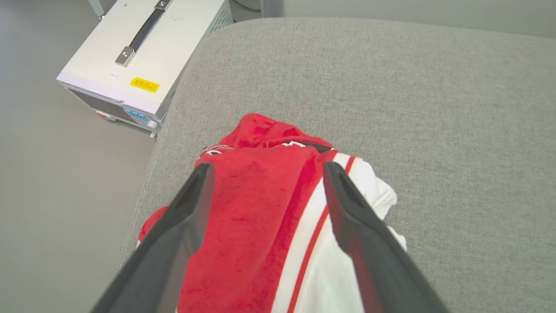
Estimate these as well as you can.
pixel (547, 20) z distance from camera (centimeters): 47.4
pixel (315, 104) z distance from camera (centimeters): 27.4
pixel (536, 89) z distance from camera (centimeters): 26.6
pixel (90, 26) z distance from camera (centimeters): 86.6
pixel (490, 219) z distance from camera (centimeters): 22.3
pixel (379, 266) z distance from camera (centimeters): 6.8
